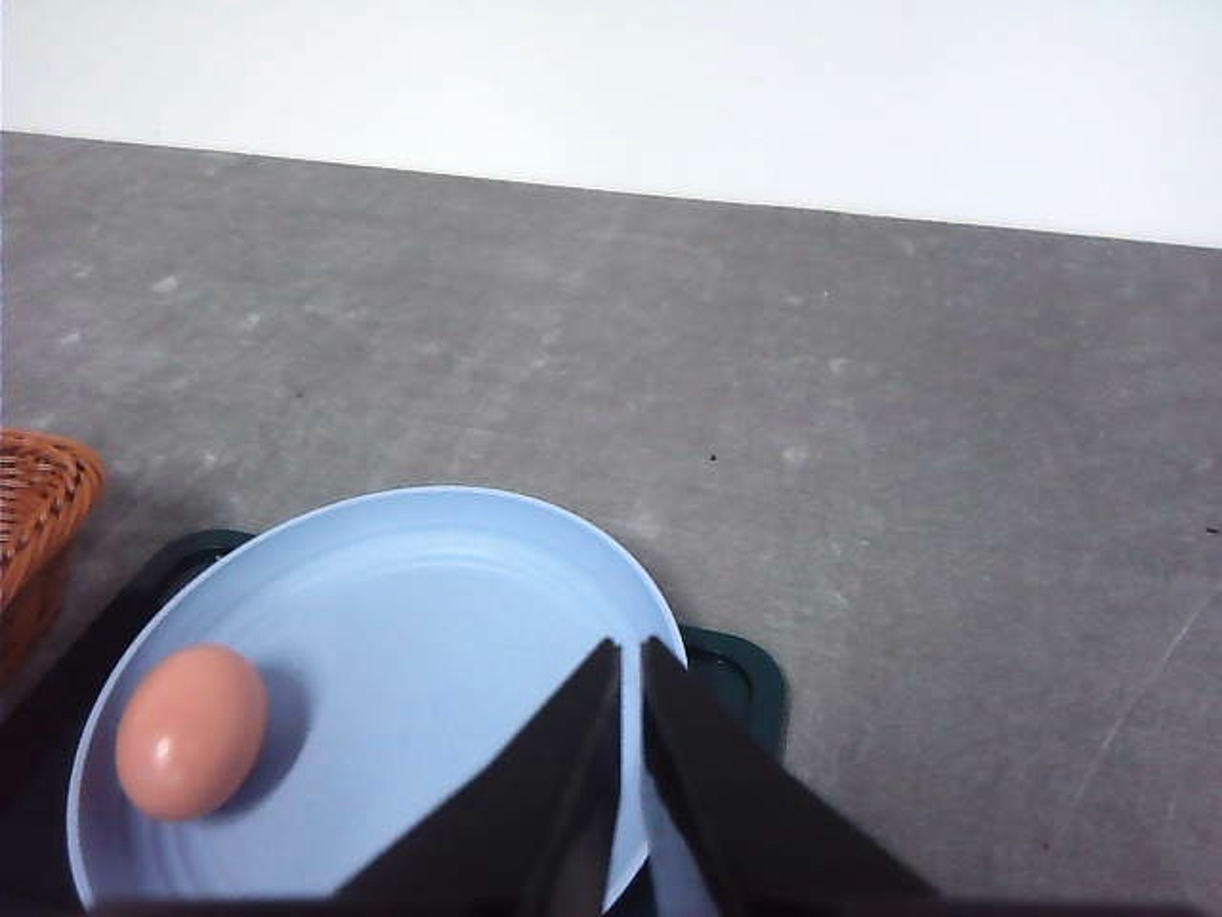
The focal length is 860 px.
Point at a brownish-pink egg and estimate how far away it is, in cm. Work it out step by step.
Pixel: (193, 725)
Edges: (128, 702), (253, 764)
Span in the image = √((253 - 128)² + (764 - 702)²) = 140 px
Physical span ≈ 4.3 cm
Distance from the camera = focal length × physical span / span in the image = 860 × 4.3 / 140 = 26.4 cm
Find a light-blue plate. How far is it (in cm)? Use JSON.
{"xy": [413, 619], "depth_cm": 33.7}
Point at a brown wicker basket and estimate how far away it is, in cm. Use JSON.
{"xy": [52, 476], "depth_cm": 33.3}
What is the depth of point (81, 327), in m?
0.515
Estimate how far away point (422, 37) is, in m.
0.621
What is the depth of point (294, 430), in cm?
44.2
